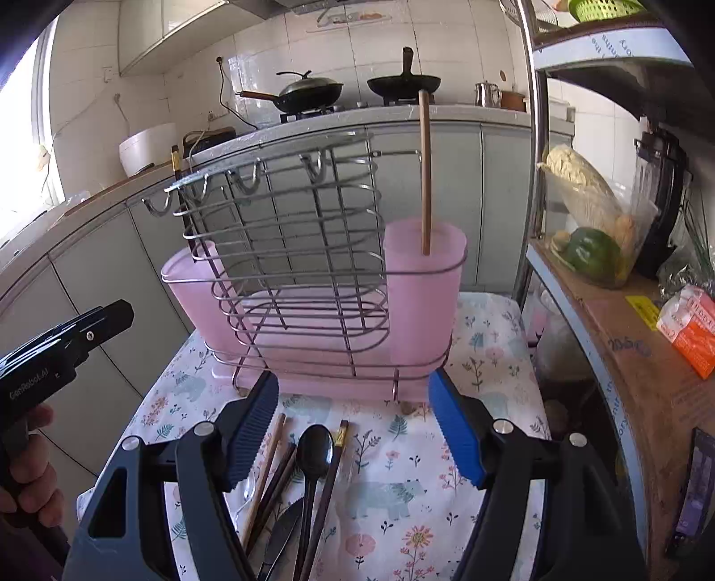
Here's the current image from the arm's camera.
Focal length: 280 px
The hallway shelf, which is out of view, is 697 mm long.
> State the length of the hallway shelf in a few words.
697 mm long
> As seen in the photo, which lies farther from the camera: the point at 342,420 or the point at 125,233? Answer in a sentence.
It's the point at 125,233.
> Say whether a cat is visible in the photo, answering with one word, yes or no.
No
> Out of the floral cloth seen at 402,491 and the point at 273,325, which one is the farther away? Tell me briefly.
The point at 273,325, I'd say.
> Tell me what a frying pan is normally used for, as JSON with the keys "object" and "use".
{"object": "frying pan", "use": "frying food on a stove"}
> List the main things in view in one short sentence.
There is a wire rack with pink holders, several utensils, a patterned cloth, two pans, a blender and a bag of vegetables.
